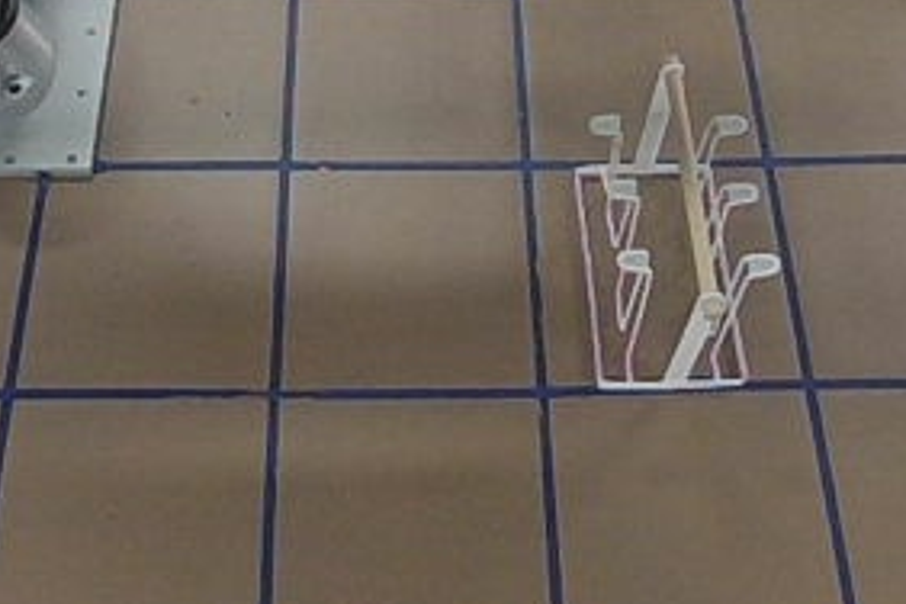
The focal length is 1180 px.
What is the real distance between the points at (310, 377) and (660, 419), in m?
0.316
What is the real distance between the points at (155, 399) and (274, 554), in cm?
18.0
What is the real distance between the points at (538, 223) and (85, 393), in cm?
45.3
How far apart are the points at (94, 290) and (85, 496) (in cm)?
19.8
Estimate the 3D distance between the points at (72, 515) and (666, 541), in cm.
50.7
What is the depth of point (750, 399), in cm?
105.4
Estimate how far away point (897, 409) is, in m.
1.051
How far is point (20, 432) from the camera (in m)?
1.046
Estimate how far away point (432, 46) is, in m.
1.255
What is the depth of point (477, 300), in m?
1.110
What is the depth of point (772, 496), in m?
1.013
